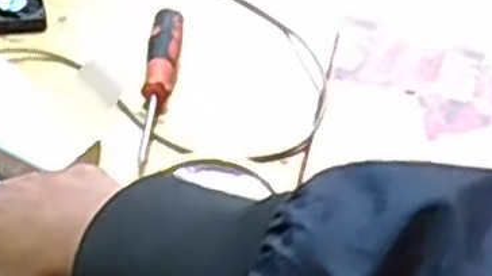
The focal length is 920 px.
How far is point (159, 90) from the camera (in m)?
0.656
